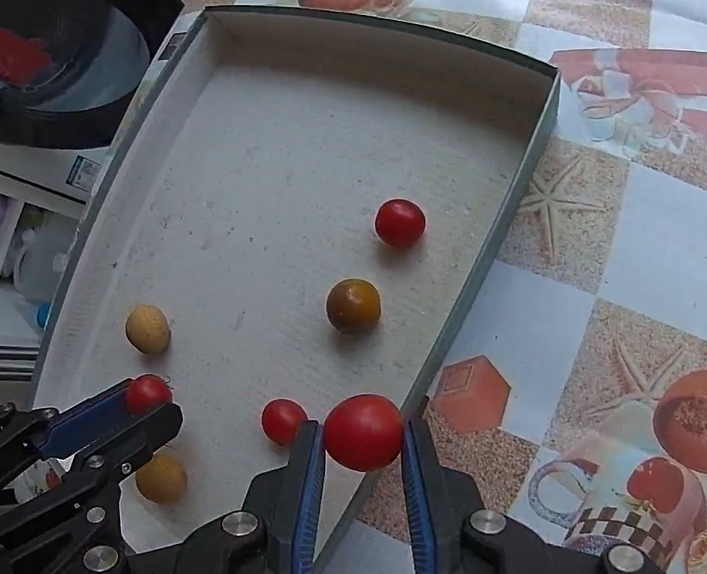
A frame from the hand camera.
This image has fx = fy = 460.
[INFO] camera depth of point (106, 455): 15.2 centimetres
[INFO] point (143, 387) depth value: 18.7 centimetres
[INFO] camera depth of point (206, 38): 24.6 centimetres
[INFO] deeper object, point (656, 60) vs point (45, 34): Point (45, 34)
